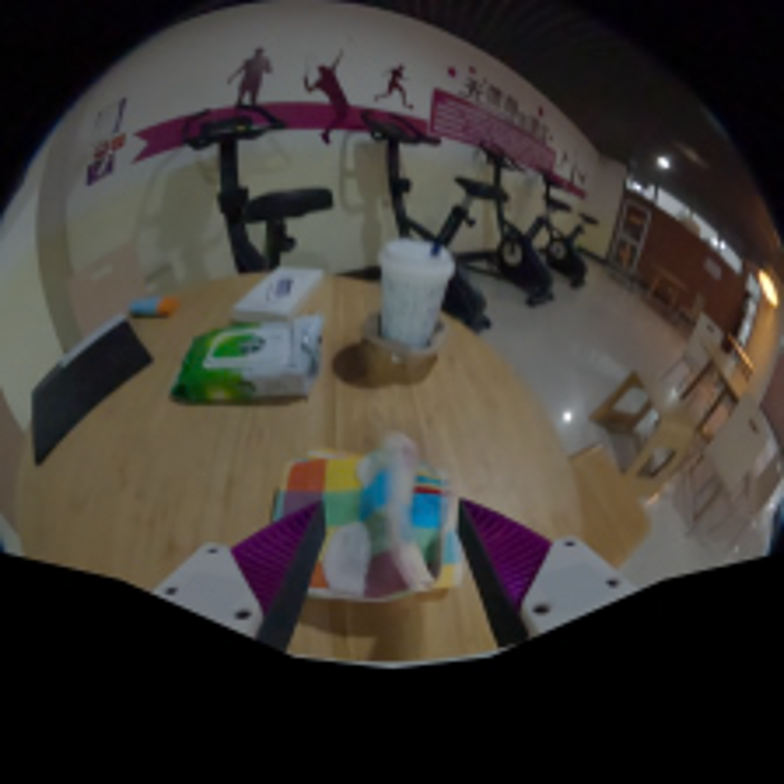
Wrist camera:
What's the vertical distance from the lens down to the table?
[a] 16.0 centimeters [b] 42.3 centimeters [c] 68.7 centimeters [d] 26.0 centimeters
d
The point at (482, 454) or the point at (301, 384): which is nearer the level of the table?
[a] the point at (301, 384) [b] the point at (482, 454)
b
